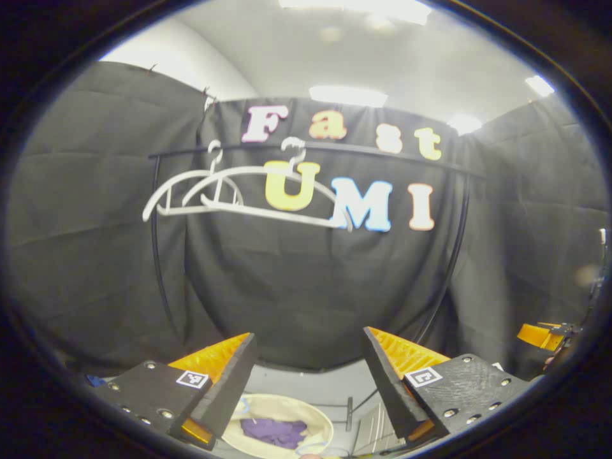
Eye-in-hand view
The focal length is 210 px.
Q1. I want to know how far pixel <475, 204> is from the camera. Tell me briefly.
A1. Around 91.6 cm.

Q2. Pixel <364, 180> is how far from the camera? Tell me briefly.
A2. 117.5 cm.

Q3. quick q: pixel <284, 329> under 150 cm from the cam? Yes or no?
A3. yes

Q4. What distance is pixel <221, 238> from the camera at? Tell me briefly.
A4. It's about 118.5 cm away.

Q5. Is the camera more than 300 cm away from pixel <363, 202>? Yes or no?
A5. no

Q6. How far apart, point to point, are pixel <221, 238> and pixel <335, 196>? Tell me briefly.
A6. Approximately 76.0 cm.

Q7. I want to know how far pixel <335, 196> is from the camera. Tell me briefly.
A7. About 119.8 cm.

Q8. Kindly provide the distance between pixel <364, 180> and pixel <363, 202>. Tell me briefly.
A8. Somewhere around 15.9 cm.

